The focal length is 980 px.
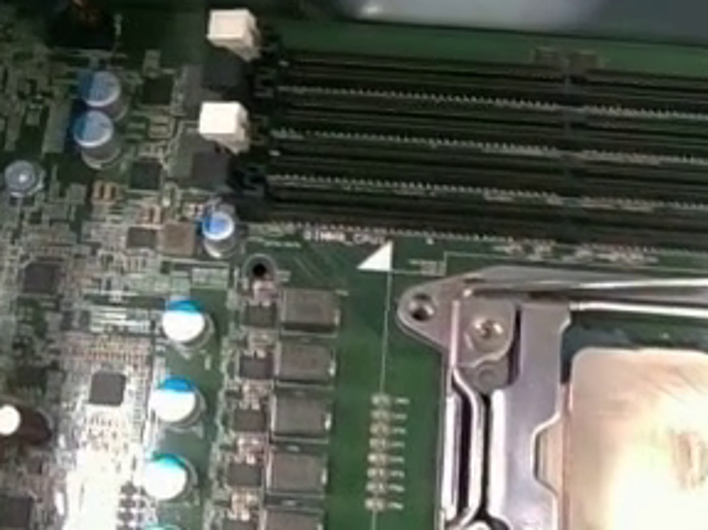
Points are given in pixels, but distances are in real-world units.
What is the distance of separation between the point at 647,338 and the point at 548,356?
0.069 feet

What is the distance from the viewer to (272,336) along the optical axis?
189 mm

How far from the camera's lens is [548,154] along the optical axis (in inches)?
7.88

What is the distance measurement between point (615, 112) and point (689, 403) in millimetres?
62

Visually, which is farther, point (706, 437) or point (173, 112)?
point (173, 112)

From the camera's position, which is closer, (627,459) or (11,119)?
(627,459)

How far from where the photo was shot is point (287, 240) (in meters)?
0.195

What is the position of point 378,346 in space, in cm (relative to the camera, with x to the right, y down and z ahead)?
(0.5, 1.6, 18.9)

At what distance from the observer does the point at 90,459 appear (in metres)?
0.182

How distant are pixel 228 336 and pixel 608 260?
0.076 metres

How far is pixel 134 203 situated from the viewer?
0.647ft

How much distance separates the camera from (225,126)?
0.182 metres

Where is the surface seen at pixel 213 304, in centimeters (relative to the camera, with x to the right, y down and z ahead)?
(-2.7, 0.8, 19.1)

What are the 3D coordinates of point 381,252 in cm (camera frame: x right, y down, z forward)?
(0.5, -0.2, 19.5)

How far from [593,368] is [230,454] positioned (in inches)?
2.73

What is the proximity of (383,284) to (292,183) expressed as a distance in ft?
0.089

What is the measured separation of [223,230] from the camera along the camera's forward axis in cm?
18.7

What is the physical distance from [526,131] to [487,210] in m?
0.019

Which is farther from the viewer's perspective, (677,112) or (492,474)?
(677,112)

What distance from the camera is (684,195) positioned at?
0.197 m

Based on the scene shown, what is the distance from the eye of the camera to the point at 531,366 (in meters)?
0.182
